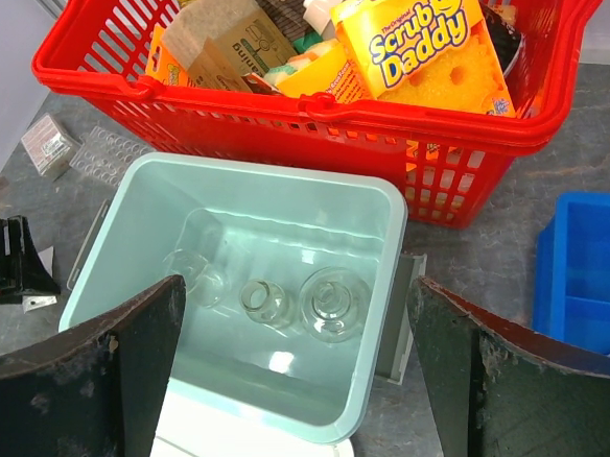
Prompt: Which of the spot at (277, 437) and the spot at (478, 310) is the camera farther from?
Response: spot at (277, 437)

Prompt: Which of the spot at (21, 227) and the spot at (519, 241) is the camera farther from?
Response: spot at (21, 227)

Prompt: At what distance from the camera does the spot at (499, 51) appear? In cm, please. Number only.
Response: 41.2

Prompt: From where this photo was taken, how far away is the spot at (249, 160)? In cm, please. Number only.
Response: 44.5

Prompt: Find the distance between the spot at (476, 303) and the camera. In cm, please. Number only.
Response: 42.8

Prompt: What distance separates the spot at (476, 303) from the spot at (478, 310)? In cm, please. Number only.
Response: 35.1

